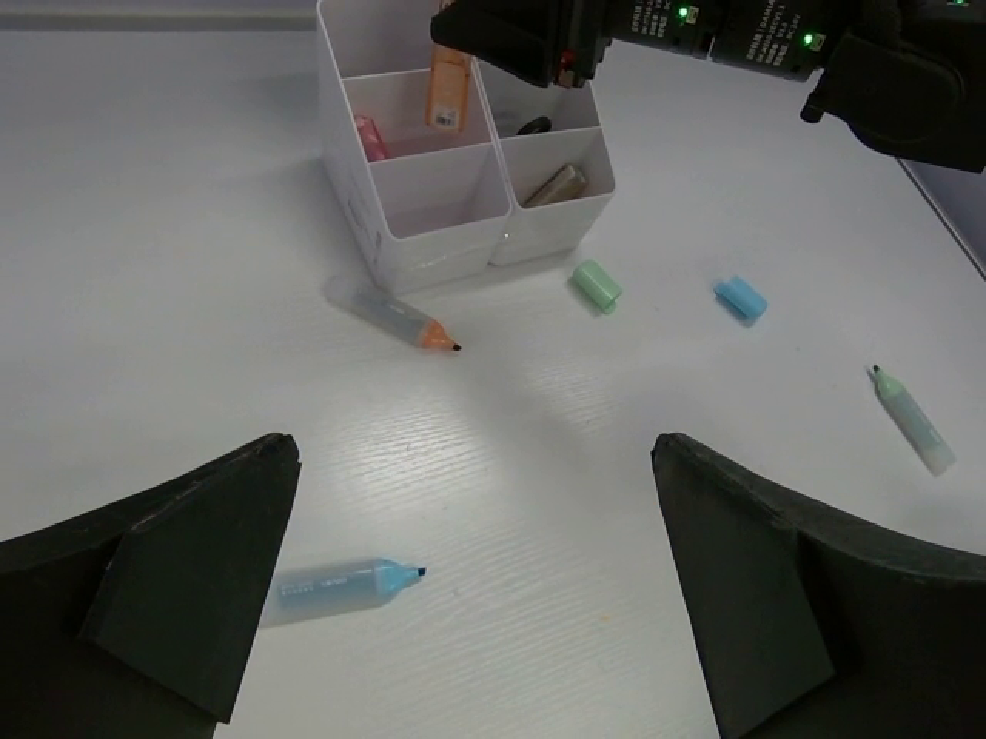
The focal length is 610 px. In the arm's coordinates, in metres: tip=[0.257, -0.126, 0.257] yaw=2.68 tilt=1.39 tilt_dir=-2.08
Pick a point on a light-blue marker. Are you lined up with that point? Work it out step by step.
Light-blue marker: pixel (336, 588)
Where the gripper would land, going straight down: (385, 596)
Error right in the picture ≈ -0.029 m
Error up in the picture ≈ 0.004 m
Picture right, in the arm's axes = (cos(yaw), sin(yaw)) = (cos(2.68), sin(2.68)) = (-0.895, 0.445)
Picture up, in the arm's axes = (-sin(yaw), cos(yaw)) = (-0.445, -0.895)
Move = error right × picture right + error up × picture up = -0.029 × (-0.895, 0.445) + 0.004 × (-0.445, -0.895) = (0.024, -0.016) m
Target = tip + move = (0.257, -0.126) + (0.024, -0.016) = (0.281, -0.142) m
Distance to move = √(0.024² + (-0.016)²) = 0.029 m
Lined up (within 0.02 m)? 0.029 ≥ 0.02, so no
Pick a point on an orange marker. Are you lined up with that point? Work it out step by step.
Orange marker: pixel (372, 304)
Where the gripper would land, going straight down: (385, 596)
Error right in the picture ≈ -0.027 m
Error up in the picture ≈ 0.195 m
Picture right, in the arm's axes = (cos(yaw), sin(yaw)) = (cos(2.68), sin(2.68)) = (-0.895, 0.445)
Picture up, in the arm's axes = (-sin(yaw), cos(yaw)) = (-0.445, -0.895)
Move = error right × picture right + error up × picture up = -0.027 × (-0.895, 0.445) + 0.195 × (-0.445, -0.895) = (-0.063, -0.187) m
Target = tip + move = (0.257, -0.126) + (-0.063, -0.187) = (0.194, -0.313) m
Distance to move = √((-0.063)² + (-0.187)²) = 0.197 m
Lined up (within 0.02 m)? 0.197 ≥ 0.02, so no
